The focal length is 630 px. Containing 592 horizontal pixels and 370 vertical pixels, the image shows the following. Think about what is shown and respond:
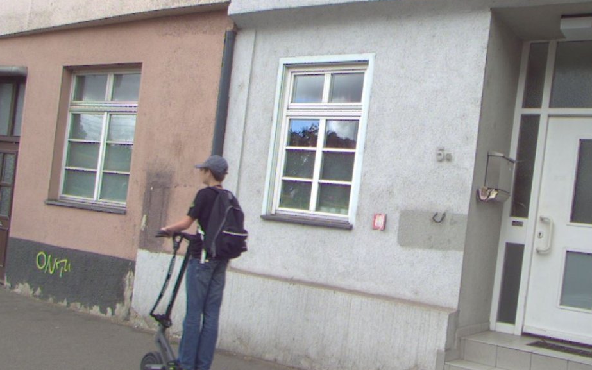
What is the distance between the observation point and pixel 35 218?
924 centimetres

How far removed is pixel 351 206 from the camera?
637 cm

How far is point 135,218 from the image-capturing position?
8033mm

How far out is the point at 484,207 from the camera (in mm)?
5744

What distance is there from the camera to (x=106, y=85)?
883 cm

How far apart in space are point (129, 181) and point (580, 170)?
5536 mm

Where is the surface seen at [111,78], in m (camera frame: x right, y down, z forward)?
(-2.41, -1.34, 8.85)

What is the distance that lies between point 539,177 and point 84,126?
6.12m

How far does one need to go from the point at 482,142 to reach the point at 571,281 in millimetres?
1569

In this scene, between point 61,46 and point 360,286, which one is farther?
point 61,46

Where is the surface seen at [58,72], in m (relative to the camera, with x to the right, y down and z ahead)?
(-3.23, -1.46, 9.24)

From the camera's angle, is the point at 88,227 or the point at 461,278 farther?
the point at 88,227

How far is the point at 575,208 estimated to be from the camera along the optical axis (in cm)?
576

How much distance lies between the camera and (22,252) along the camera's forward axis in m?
9.31

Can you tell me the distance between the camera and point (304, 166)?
7.16 metres

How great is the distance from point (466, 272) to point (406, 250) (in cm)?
61

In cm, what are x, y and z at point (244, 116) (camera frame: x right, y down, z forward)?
(-56, -73, 728)

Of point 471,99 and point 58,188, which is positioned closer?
point 471,99

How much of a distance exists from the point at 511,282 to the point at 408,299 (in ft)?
5.86

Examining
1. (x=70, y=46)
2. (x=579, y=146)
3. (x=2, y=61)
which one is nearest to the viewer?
(x=579, y=146)

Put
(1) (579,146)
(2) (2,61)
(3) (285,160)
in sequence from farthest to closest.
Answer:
(2) (2,61) → (3) (285,160) → (1) (579,146)

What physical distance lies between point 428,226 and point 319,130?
1.66m

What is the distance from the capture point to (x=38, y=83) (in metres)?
9.48
